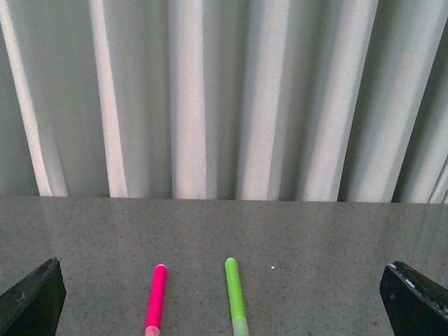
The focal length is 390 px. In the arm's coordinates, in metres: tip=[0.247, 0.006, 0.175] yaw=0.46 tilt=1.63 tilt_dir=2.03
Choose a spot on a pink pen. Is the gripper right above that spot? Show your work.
Pink pen: at (158, 287)
Spot straight below the gripper: below the picture
Offset right in the picture ≈ -0.045 m
Offset up in the picture ≈ 0.271 m
Picture right, in the arm's axes = (cos(yaw), sin(yaw)) = (cos(0.46), sin(0.46)) = (0.896, 0.444)
Picture up, in the arm's axes = (-sin(yaw), cos(yaw)) = (-0.444, 0.896)
Move = offset right · picture right + offset up · picture up = -0.045 · (0.896, 0.444) + 0.271 · (-0.444, 0.896) = (-0.161, 0.223) m
Target = tip + move = (0.247, 0.006) + (-0.161, 0.223) = (0.086, 0.229) m
Distance to move = √((-0.161)² + 0.223²) = 0.275 m
Lined up (within 0.02 m)? 0.275 ≥ 0.02, so no
